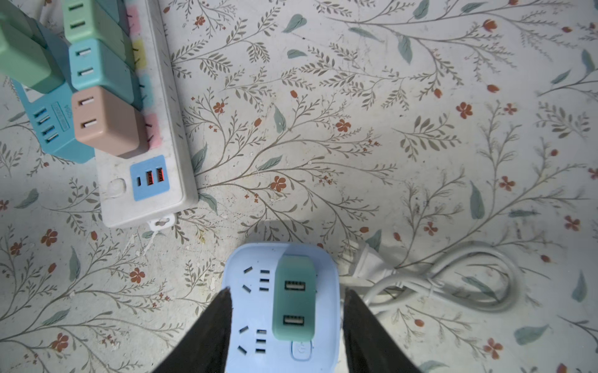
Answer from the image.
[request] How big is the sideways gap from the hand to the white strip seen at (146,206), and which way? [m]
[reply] Looks like 0.12 m to the left.
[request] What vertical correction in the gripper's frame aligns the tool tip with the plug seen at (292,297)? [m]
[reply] The gripper should go 0.03 m down.
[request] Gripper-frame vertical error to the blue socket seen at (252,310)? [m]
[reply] Go 0.08 m down.
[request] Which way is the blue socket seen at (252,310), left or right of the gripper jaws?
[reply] Left!
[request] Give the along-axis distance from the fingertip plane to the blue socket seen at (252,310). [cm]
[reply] About 5 cm along the axis.
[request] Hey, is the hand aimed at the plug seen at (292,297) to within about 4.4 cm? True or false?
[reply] True
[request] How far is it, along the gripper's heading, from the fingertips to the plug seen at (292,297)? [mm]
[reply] Estimated 24 mm.
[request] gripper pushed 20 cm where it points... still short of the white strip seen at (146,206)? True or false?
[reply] False
